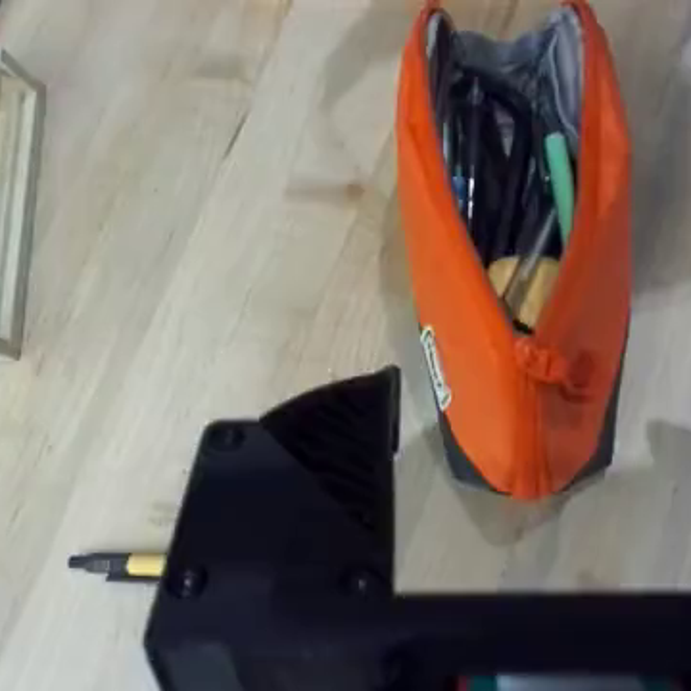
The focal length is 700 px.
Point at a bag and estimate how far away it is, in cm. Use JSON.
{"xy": [526, 384], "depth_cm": 26.3}
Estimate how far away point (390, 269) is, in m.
0.384
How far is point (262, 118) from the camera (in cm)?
42.2
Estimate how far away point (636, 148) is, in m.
0.377
